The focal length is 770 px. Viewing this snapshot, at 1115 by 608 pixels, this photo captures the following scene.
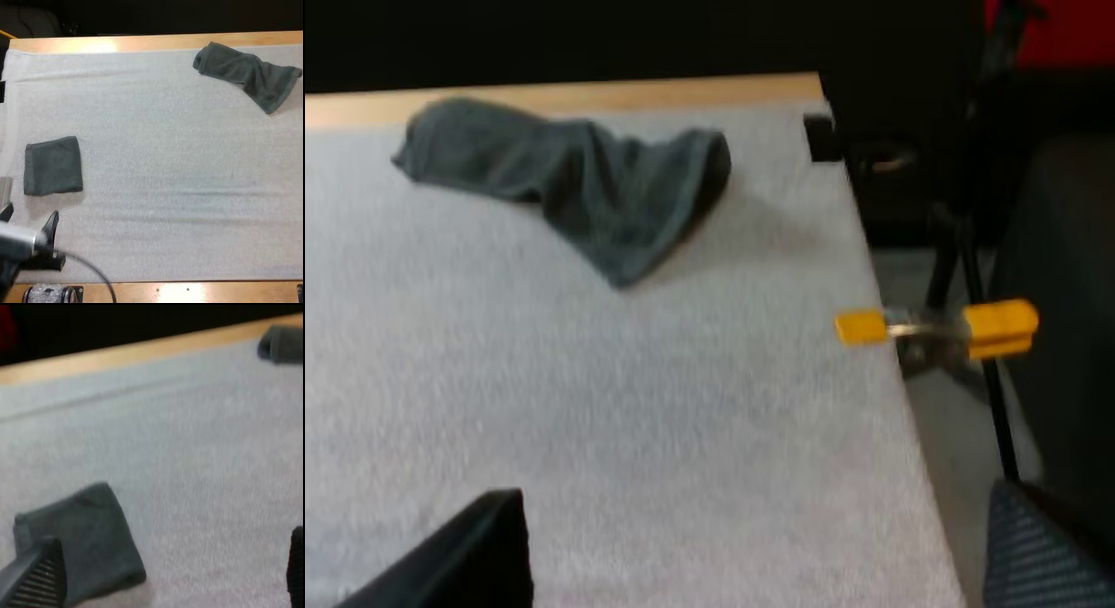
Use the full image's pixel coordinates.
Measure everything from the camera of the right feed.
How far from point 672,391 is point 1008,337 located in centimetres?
23.8

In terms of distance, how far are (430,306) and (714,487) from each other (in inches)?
9.79

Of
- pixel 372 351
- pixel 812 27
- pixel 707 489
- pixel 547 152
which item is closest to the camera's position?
pixel 707 489

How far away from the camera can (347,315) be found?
543mm

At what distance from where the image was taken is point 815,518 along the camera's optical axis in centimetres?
42.7

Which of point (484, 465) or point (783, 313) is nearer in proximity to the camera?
point (484, 465)

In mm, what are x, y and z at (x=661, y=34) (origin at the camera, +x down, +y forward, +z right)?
(-406, 1116, -84)

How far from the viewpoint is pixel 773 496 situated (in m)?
0.437

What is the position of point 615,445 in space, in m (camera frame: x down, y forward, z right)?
(0.079, 0.466, -0.063)

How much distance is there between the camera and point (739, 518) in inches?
16.81

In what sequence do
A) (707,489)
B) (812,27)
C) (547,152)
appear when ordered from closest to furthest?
1. (707,489)
2. (547,152)
3. (812,27)

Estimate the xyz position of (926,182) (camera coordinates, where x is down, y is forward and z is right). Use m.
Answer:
(-0.209, 1.221, 0.328)

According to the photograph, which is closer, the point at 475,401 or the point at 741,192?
the point at 475,401

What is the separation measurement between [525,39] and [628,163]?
60.2 centimetres

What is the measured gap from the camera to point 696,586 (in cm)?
40.0

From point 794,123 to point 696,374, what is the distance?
0.937 ft

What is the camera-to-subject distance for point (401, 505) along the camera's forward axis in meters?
0.439

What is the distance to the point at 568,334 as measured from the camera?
52.7cm

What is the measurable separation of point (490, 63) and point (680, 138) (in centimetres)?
63.6

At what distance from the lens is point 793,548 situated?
415 millimetres

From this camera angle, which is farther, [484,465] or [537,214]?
[537,214]

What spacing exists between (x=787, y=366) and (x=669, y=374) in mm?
77

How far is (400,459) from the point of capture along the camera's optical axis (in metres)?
0.458
